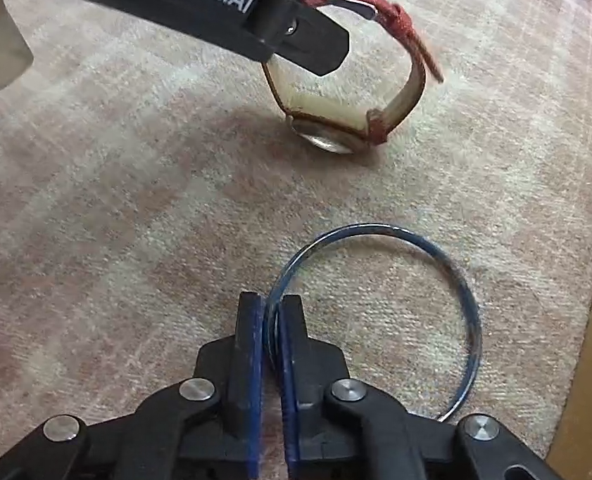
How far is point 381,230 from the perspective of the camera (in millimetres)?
145

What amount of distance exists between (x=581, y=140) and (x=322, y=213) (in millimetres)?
139

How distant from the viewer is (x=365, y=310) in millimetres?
135

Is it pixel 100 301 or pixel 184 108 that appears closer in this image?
pixel 100 301

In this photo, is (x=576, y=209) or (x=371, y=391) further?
(x=576, y=209)

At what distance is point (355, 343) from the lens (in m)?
0.13

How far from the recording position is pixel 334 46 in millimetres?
133

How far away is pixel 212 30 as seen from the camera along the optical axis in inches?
2.60

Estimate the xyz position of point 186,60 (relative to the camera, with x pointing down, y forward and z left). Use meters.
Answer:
(-0.080, 0.178, 0.049)

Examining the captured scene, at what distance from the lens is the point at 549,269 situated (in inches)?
5.64

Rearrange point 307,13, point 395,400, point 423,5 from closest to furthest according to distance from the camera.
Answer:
1. point 395,400
2. point 307,13
3. point 423,5

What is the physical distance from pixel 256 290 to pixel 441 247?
0.07m

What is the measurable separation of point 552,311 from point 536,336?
0.48 inches

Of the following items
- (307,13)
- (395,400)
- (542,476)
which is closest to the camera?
(542,476)

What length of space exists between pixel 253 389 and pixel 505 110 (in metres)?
0.17

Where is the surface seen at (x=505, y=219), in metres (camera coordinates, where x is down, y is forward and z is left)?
(-0.006, 0.152, -0.080)

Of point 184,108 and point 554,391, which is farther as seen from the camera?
point 184,108

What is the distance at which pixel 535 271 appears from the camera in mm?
143

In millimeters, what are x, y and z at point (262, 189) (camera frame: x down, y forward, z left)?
(-18, 151, 12)

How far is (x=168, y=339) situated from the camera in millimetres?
126

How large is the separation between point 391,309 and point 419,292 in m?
0.01

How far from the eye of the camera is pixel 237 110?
166 mm

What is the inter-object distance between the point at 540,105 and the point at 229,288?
17.0 centimetres
